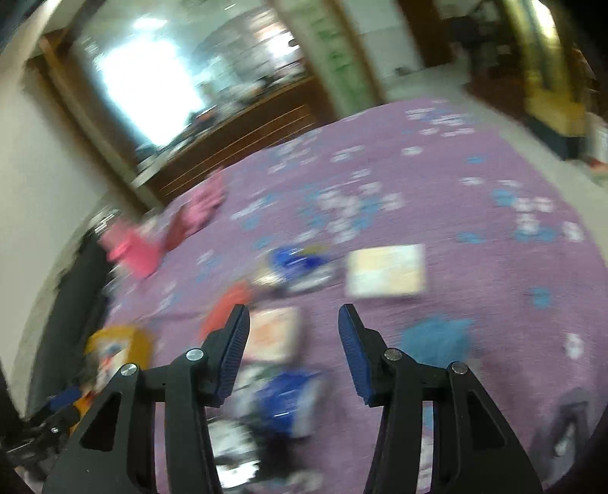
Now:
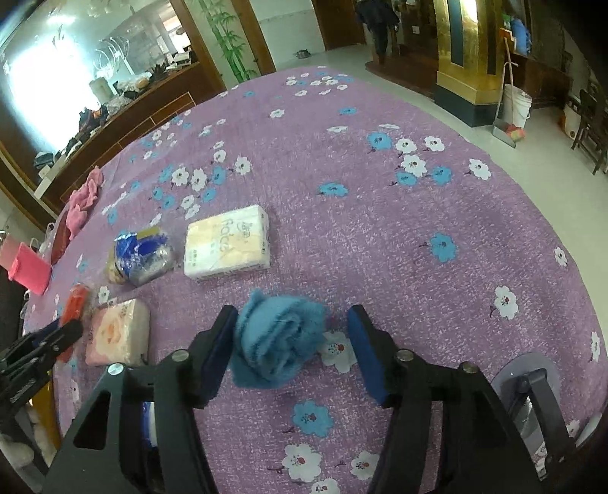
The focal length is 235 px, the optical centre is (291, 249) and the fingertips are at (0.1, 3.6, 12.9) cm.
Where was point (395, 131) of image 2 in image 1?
[515, 189]
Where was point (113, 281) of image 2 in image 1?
[260, 286]
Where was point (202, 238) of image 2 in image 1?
[371, 265]
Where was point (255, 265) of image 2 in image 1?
[415, 295]
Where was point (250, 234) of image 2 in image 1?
[414, 269]
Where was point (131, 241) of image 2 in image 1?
[292, 254]
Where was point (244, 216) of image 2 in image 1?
[409, 253]
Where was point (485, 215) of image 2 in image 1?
[572, 274]
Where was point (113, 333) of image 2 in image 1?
[268, 334]
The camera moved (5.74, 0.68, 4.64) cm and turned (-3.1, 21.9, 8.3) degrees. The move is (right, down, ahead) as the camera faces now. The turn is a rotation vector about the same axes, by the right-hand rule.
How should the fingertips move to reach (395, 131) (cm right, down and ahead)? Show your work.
Same point in image 1: (515, 189)
Lens distortion: too large to triangulate
Depth ≈ 20.5 cm
Right of the camera ≈ 10.8 cm
Down from the camera ≈ -12.2 cm
From the fingertips = (right, down, depth) - fingertips = (10.8, -12.2, 20.5) - (0.1, 3.6, 12.9) = (10.7, -15.8, 7.6) cm
Between the fingers? no
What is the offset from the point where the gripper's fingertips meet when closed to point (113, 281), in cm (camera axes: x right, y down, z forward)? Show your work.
Same point in image 1: (260, 286)
Lens distortion: too large to triangulate
Depth ≈ 17.7 cm
Right of the camera ≈ -17.2 cm
Down from the camera ≈ 3.1 cm
From the fingertips = (right, down, depth) - fingertips = (-17.2, 3.1, 17.7) - (0.1, 3.6, 12.9) = (-17.3, -0.5, 4.8) cm
Between the fingers? no
